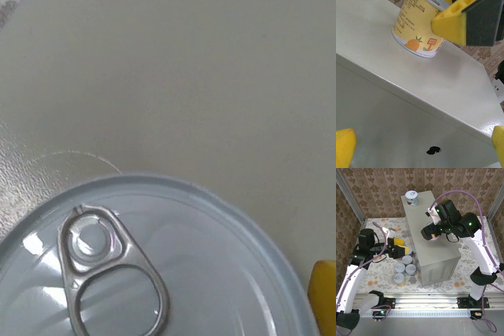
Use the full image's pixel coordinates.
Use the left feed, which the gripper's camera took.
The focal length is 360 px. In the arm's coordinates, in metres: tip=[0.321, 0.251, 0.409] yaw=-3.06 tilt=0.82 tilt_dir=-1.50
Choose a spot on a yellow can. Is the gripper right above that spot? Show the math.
Yellow can: at (134, 272)
Going straight down, the gripper lands at: (131, 283)
Gap right in the image ~ 0.001 m
Gap up in the image ~ 0.004 m
Image right, in the arm's axes = (cos(yaw), sin(yaw)) = (cos(-3.06), sin(-3.06)) = (-0.997, -0.082)
Image up, in the arm's axes = (-sin(yaw), cos(yaw)) = (0.082, -0.997)
Move = gap right * image right + gap up * image up = 0.001 * (-0.997, -0.082) + 0.004 * (0.082, -0.997) = (-0.001, -0.004) m
Target = tip + move = (0.321, 0.251) + (-0.001, -0.004) = (0.320, 0.247) m
Length of the move = sqrt((-0.001)**2 + (-0.004)**2) = 0.004 m
Lined up (within 0.02 m)? 0.004 < 0.02, so yes
